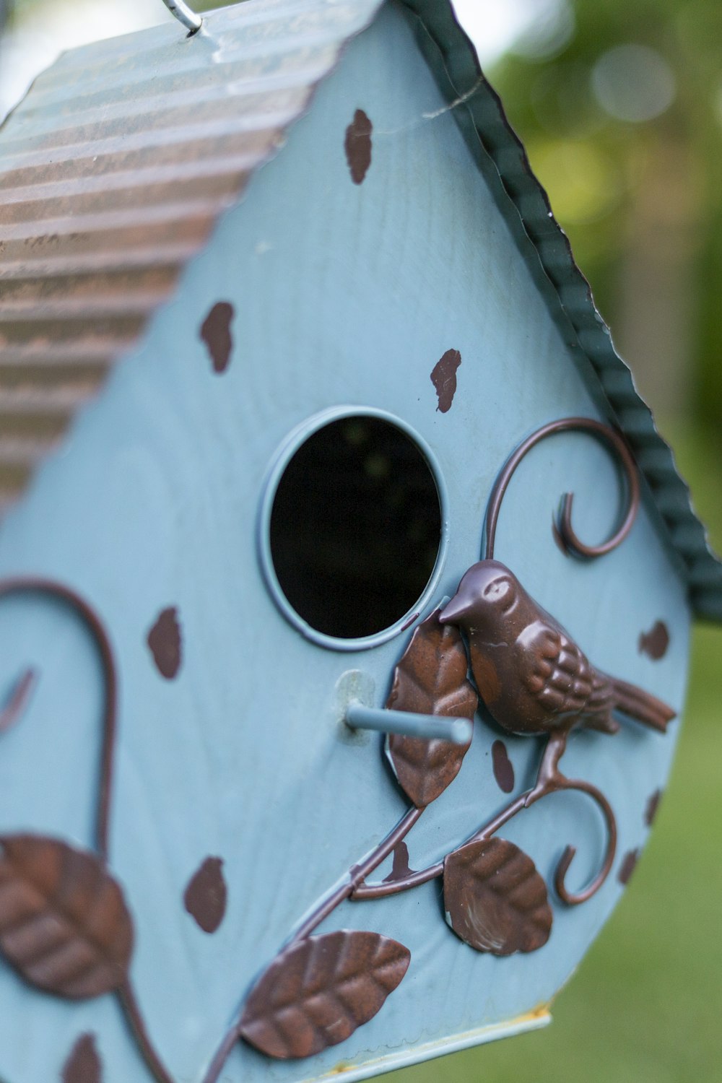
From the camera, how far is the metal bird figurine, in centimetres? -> approximately 33.1 centimeters
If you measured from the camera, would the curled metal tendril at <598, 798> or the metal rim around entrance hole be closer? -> the metal rim around entrance hole
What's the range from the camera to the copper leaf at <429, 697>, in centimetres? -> approximately 32.5 centimeters
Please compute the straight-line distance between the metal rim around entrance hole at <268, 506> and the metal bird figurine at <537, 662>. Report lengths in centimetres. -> approximately 6.6 centimeters
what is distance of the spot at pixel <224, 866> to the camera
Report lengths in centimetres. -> approximately 30.1 centimeters
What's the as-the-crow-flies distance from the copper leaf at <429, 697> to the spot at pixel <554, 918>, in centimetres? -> approximately 6.8 centimeters
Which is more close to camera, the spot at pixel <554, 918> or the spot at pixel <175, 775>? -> the spot at pixel <175, 775>
